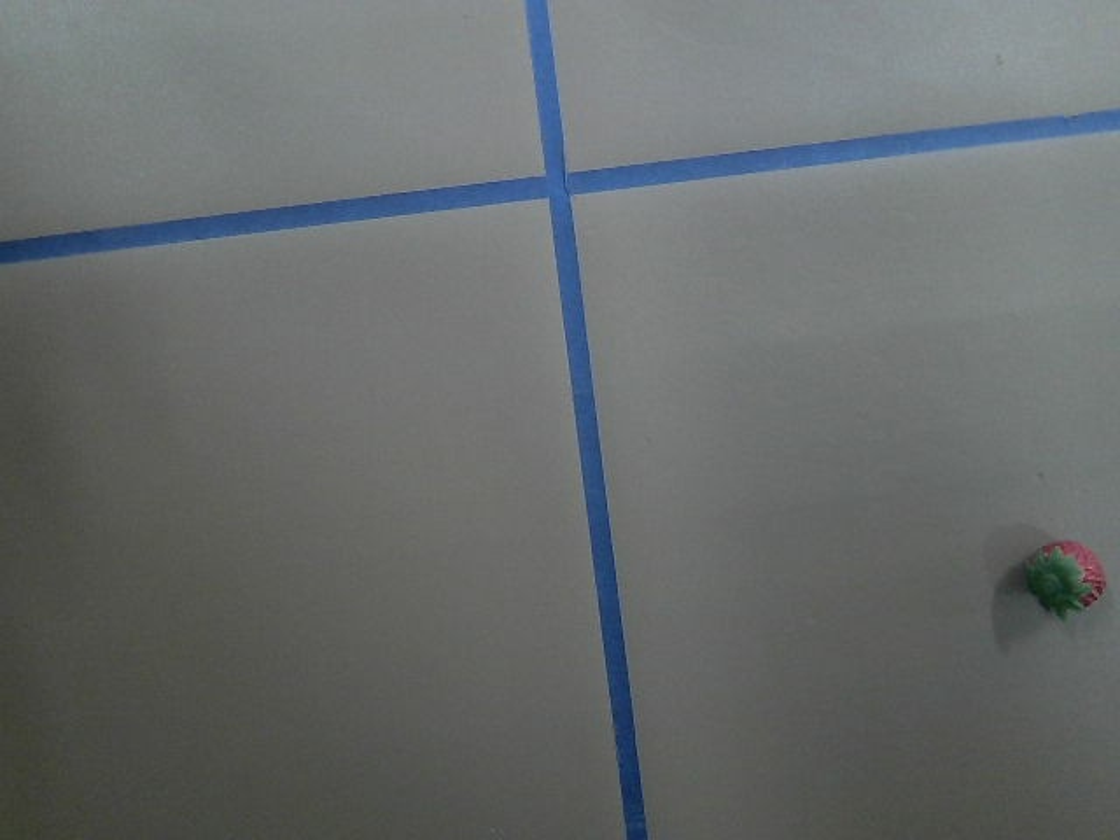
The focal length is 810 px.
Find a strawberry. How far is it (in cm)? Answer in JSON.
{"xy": [1063, 569], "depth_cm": 35.4}
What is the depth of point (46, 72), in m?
0.36
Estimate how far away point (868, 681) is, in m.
0.38
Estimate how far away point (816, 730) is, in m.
0.38
